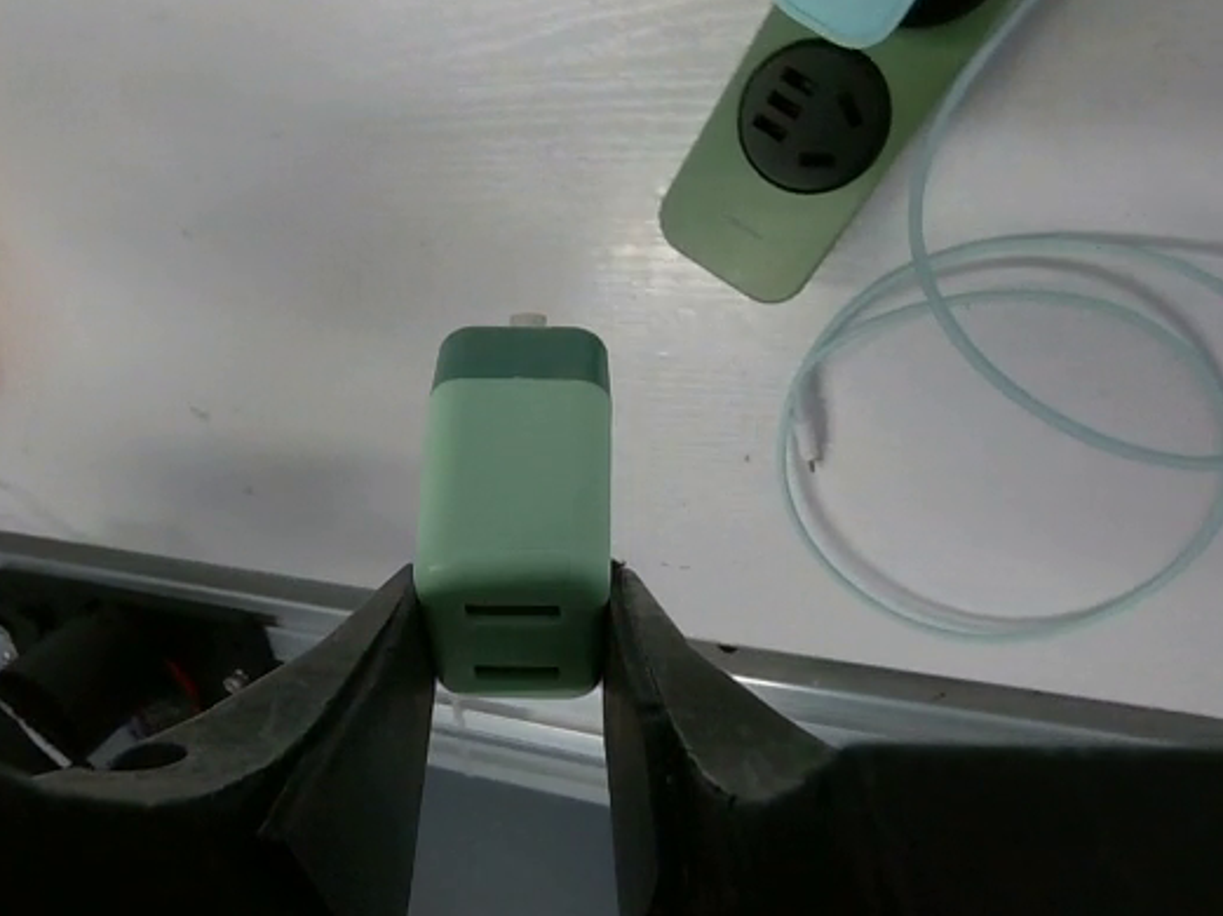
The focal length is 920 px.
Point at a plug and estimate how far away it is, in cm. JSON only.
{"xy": [515, 508], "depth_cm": 12.1}
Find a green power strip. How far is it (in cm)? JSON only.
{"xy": [815, 170], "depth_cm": 23.0}
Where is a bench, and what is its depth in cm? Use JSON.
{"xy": [252, 123], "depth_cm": 32.5}
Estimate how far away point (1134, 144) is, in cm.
22.7
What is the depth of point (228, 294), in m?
0.368
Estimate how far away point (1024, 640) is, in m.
0.304
